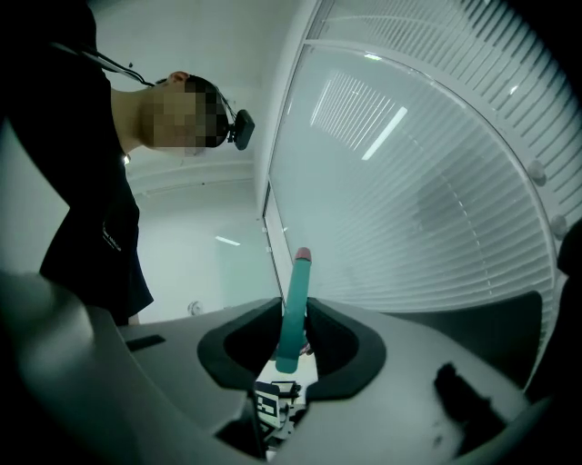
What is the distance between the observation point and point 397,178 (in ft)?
1.02

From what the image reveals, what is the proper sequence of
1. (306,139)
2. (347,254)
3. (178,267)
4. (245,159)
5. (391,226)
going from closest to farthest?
1. (391,226)
2. (347,254)
3. (306,139)
4. (178,267)
5. (245,159)

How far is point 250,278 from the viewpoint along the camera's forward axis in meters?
2.03

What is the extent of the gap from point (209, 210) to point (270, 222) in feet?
3.96

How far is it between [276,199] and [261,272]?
1237 mm

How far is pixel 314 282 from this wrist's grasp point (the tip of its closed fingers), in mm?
844

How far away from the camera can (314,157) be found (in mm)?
690

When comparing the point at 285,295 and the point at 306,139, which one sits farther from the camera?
the point at 285,295

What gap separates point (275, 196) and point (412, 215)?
53.42 inches

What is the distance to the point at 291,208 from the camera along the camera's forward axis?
3.588 feet

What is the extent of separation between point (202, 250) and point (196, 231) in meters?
0.37

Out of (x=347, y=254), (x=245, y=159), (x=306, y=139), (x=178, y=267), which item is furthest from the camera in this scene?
(x=245, y=159)

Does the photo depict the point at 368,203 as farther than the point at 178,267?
No

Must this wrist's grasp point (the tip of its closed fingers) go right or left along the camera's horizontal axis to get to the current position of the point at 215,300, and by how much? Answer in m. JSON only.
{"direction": "left", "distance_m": 1.166}

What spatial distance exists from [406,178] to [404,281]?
297mm

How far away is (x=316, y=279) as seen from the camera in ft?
2.79

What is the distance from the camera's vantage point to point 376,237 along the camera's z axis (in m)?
0.41

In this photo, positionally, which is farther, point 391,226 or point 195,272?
point 195,272

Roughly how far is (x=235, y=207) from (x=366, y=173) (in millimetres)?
2416

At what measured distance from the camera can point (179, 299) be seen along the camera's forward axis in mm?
1594

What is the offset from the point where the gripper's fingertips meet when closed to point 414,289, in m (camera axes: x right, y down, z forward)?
(0.353, 0.109, 0.191)

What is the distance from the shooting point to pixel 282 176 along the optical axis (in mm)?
1208

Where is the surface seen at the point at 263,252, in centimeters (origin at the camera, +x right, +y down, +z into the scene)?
(-49.5, 32.4, 222.7)

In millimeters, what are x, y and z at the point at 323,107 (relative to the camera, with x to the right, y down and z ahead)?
(148, -612, 520)

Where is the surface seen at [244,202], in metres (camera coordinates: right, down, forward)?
(-0.932, -0.567, 2.490)

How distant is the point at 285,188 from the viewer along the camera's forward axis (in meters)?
1.18

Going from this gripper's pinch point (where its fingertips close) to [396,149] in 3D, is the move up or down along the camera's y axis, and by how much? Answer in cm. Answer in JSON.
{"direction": "up", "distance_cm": 28.7}
